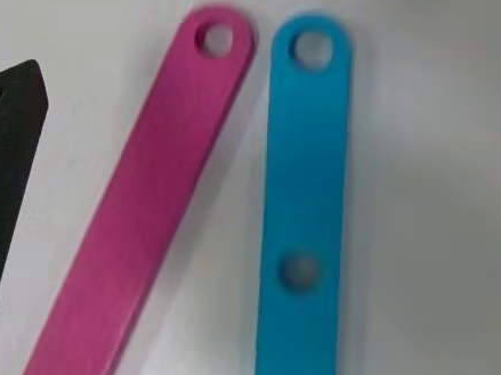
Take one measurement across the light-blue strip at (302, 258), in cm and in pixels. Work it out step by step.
Actual size: about 1.8 cm
Edge pixels: (260, 257), (342, 260)
Apparent size = sqrt((342 - 260)^2 + (260 - 257)^2) = 82 px
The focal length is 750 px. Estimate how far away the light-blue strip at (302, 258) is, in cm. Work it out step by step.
Depth = focal length * actual size / apparent size = 750 * 1.8 / 82 = 16.5 cm
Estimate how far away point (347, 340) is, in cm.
16.8
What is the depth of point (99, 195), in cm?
17.7
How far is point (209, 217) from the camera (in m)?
0.174
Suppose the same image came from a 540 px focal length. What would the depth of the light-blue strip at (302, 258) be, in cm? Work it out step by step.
Depth = focal length * actual size / apparent size = 540 * 1.8 / 82 = 11.9 cm
